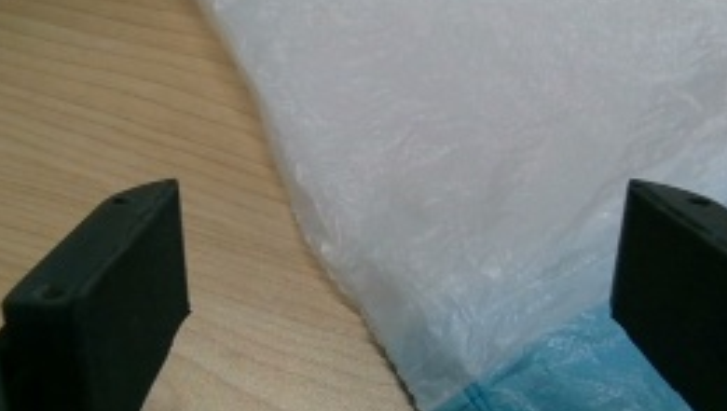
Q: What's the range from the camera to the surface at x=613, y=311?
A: That's 4 inches.
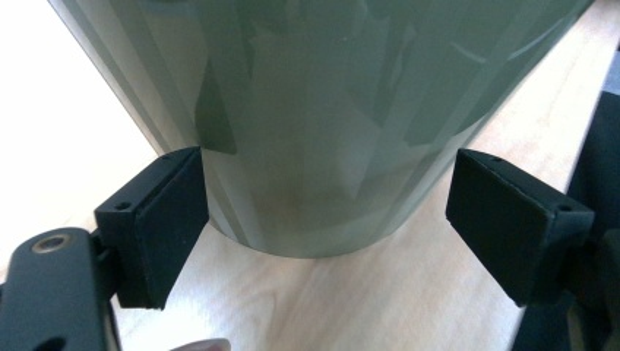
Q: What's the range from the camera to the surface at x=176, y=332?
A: That's 6 inches.
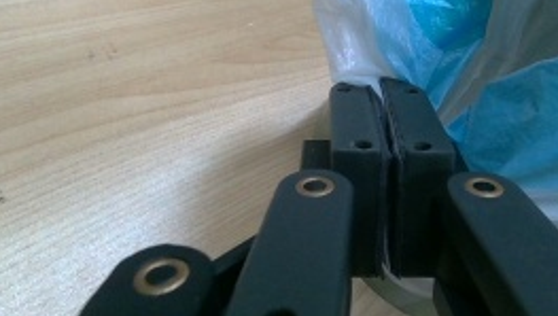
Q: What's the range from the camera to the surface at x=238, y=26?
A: That's 11 inches.
